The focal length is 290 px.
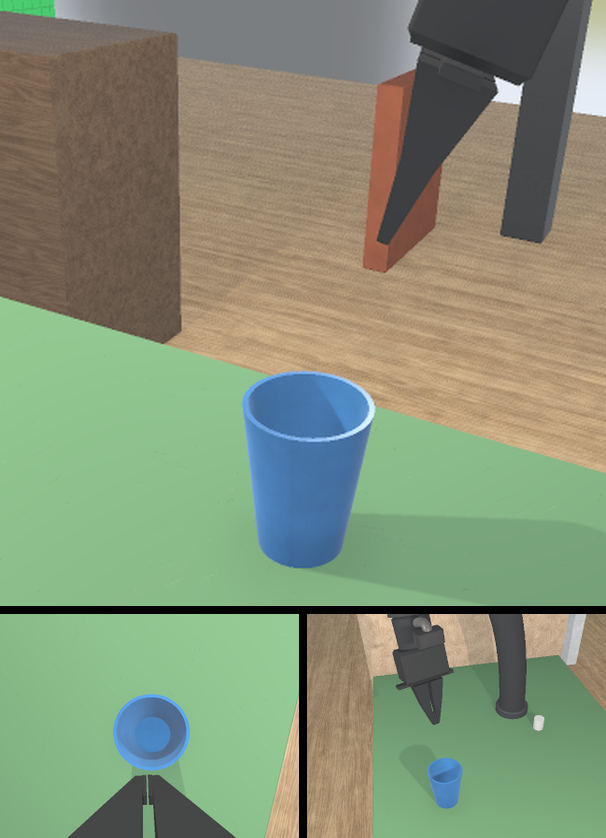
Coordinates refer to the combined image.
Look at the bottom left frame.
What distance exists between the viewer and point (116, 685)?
1.189 feet

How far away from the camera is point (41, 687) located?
1.197 ft

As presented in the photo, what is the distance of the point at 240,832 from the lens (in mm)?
349

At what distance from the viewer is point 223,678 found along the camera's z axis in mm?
360

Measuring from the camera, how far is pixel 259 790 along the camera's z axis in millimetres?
351

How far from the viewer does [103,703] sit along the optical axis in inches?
14.24

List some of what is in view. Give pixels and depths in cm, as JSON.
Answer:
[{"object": "cup", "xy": [151, 732], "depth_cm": 35.4}]

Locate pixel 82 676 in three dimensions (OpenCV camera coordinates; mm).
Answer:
(-85, -63, 364)

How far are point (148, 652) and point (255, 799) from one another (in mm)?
220

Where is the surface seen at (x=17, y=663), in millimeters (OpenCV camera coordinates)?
(-171, -81, 367)

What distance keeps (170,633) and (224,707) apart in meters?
0.114

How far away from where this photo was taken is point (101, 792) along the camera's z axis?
355mm

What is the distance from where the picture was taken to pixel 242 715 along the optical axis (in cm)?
35.6
